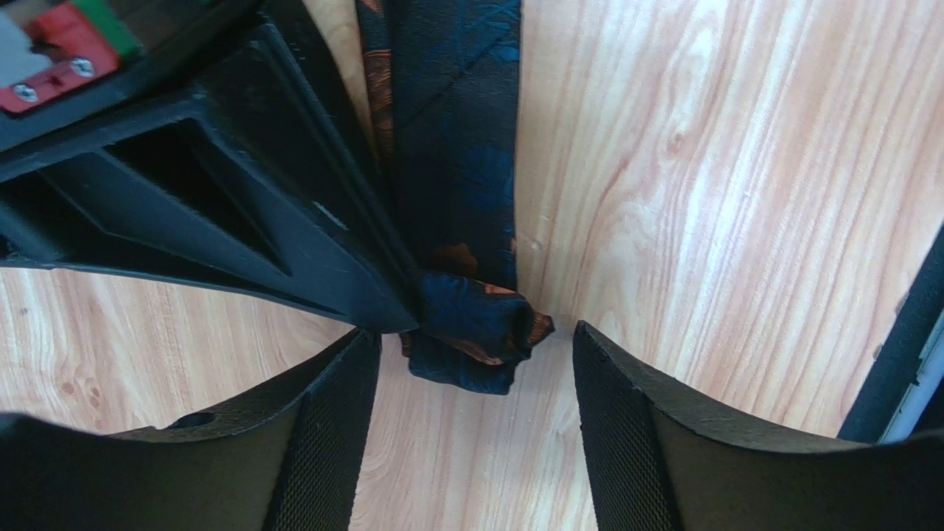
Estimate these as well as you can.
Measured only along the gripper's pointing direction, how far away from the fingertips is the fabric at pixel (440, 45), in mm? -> 40 mm.
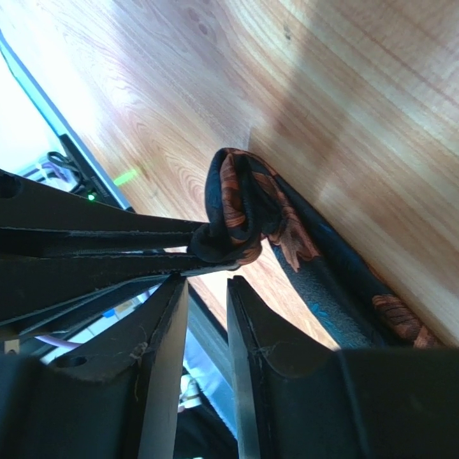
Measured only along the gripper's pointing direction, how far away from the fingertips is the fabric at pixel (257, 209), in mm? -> 10 mm.
